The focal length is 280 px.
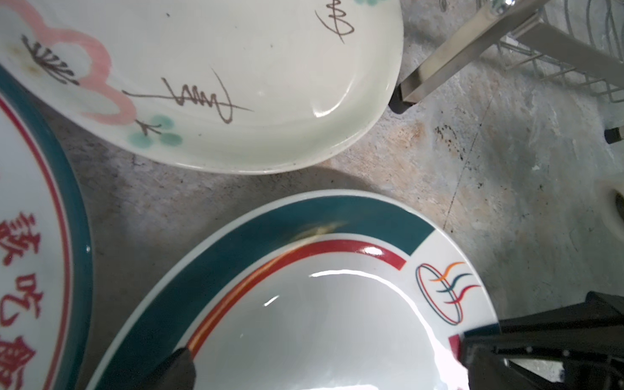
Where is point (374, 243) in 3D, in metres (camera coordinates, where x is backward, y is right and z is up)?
(-0.147, 0.033, -0.024)

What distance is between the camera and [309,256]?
0.136 metres

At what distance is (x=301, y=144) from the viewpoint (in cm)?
13.8

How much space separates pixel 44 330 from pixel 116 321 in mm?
22

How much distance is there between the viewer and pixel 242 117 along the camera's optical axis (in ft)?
0.450

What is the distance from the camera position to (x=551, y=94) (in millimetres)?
270

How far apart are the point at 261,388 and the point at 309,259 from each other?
0.056 m

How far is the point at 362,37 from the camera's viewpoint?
0.560 feet

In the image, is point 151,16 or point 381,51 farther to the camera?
point 381,51

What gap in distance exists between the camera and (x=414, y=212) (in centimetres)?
14.3

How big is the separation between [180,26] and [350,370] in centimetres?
17.6

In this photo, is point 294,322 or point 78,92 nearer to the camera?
point 78,92

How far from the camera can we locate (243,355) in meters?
0.126

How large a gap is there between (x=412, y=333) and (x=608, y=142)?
13.38 inches

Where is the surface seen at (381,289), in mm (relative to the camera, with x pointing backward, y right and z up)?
(-154, 38, -48)

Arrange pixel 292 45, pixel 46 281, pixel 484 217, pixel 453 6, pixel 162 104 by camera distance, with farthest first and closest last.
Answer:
pixel 453 6 → pixel 484 217 → pixel 292 45 → pixel 162 104 → pixel 46 281

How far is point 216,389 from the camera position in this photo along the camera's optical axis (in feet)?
0.394

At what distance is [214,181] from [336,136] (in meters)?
0.063

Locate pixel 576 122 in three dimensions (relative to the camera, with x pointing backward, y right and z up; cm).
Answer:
(-28.1, 27.9, 7.2)

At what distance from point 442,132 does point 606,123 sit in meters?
0.272

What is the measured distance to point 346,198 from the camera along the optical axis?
0.132 metres

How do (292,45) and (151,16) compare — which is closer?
(151,16)

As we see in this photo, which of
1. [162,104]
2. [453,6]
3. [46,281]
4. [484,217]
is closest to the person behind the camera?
[46,281]
